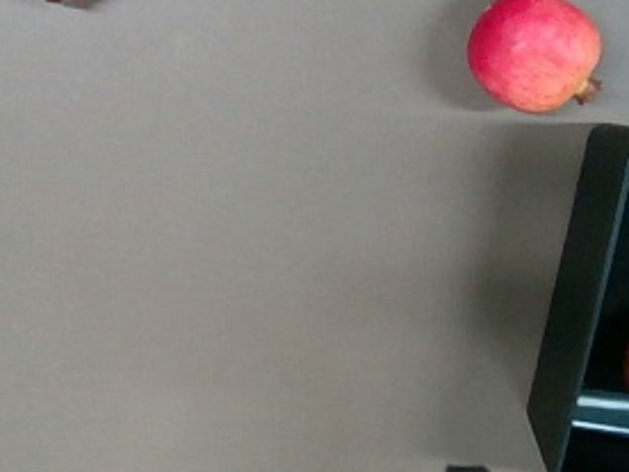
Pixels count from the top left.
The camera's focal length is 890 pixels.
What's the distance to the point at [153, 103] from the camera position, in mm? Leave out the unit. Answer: 608
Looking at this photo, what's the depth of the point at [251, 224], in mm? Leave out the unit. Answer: 631
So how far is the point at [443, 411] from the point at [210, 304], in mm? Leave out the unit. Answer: 188
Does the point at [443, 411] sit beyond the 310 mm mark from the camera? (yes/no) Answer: yes
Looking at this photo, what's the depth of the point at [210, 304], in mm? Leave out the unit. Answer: 645
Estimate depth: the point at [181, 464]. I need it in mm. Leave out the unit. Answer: 676
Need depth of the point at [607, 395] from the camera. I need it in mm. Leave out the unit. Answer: 668
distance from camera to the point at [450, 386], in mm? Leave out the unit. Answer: 664
